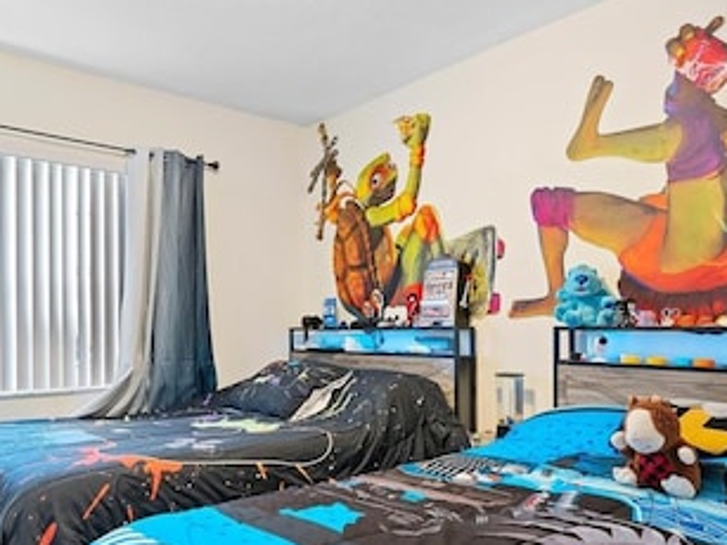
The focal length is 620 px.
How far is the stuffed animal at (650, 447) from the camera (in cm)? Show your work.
Edges: (656, 396), (656, 490)
Real size ≈ 26.4 cm
Size in the image = 490 − 396 = 94 px
Depth = focal length × real size ÷ size in the image = 620 × 26.4 ÷ 94 = 174.1 cm
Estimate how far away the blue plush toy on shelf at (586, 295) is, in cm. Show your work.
Edges: (555, 299), (619, 299)
Real size ≈ 25.8 cm
Size in the image = 619 − 555 = 64 px
Depth = focal length × real size ÷ size in the image = 620 × 25.8 ÷ 64 = 249.9 cm
